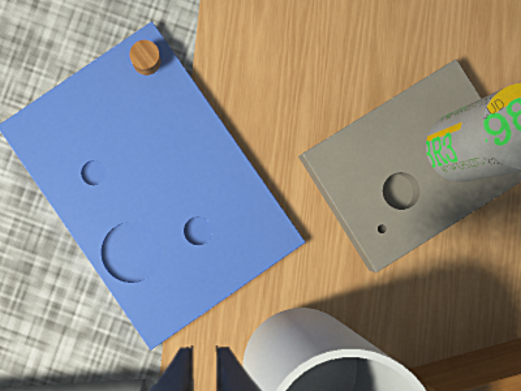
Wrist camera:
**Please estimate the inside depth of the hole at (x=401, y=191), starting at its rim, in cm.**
About 1.0 centimeters

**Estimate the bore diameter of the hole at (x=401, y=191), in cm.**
About 2.1 centimeters

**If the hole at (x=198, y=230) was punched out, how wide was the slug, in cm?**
About 1.6 centimeters

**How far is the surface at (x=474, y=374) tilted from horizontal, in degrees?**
About 90 deg

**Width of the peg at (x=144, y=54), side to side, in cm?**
About 1.6 centimeters

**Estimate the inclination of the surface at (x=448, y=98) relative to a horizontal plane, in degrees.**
About 0 deg

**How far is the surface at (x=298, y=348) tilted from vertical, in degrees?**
About 0 deg

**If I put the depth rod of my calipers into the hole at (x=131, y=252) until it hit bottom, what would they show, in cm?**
About 0.4 centimeters

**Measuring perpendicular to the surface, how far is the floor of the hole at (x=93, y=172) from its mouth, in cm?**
About 0.3 centimeters

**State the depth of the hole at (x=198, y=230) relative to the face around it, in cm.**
About 0.5 centimeters

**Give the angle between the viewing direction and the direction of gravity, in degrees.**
About 7 deg

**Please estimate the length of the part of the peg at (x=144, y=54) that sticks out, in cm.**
About 1.2 centimeters

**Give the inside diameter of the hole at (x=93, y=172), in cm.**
About 1.4 centimeters

